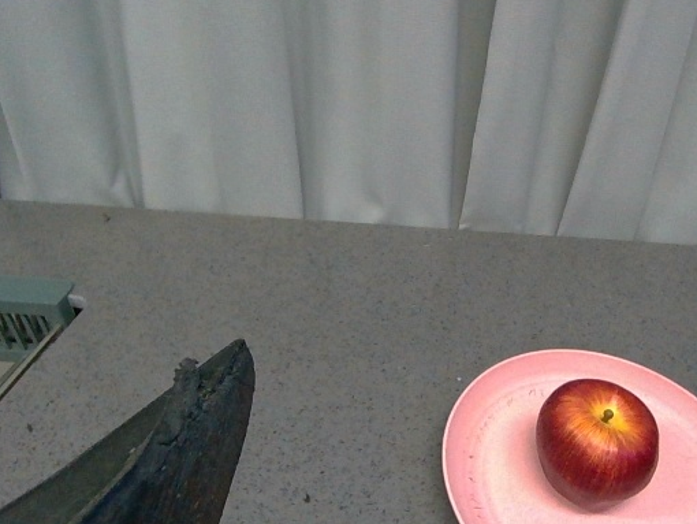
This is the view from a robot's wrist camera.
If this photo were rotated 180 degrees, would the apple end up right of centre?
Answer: No
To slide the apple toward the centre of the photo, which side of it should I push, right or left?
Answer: Right
